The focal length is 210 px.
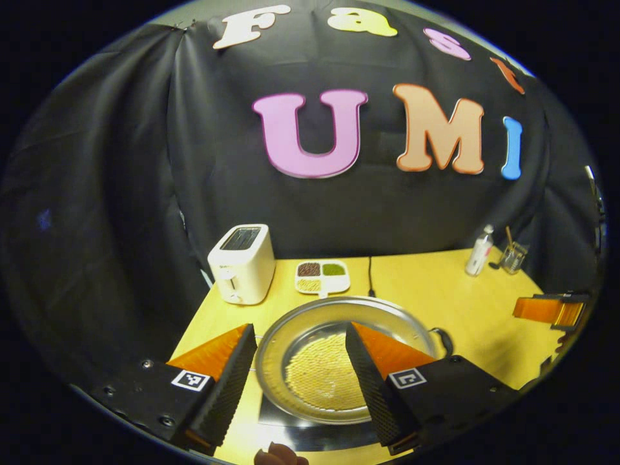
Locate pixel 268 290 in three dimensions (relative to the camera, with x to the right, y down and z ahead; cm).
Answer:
(-11.3, 18.5, 54.6)

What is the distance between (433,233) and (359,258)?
0.922 feet

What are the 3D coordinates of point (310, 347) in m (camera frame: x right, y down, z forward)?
(0.004, 0.235, 0.321)

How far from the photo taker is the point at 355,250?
0.671 meters

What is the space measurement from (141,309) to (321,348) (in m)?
0.532

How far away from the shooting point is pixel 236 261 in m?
0.427

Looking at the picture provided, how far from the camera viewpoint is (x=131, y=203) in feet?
1.292

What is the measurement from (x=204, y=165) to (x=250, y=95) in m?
0.272

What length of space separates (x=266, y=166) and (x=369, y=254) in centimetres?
45.5

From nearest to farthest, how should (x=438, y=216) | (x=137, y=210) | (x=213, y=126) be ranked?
(x=137, y=210), (x=213, y=126), (x=438, y=216)

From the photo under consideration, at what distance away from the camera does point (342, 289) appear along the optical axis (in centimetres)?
53.0

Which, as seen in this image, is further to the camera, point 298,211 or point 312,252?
point 312,252

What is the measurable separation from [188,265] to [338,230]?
53.3 cm

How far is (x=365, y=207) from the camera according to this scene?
1.924 ft

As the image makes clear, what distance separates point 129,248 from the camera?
0.398m

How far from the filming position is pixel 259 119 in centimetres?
46.8

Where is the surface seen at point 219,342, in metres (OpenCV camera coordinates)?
(-0.055, 0.076, 0.100)

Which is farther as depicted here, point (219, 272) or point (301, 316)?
point (219, 272)

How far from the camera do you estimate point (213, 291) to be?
1.731ft

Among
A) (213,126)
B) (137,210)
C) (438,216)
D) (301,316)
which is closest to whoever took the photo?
(301,316)

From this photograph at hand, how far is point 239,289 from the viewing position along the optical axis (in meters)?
0.455

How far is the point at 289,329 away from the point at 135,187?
554 mm

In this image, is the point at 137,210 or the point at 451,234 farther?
the point at 451,234
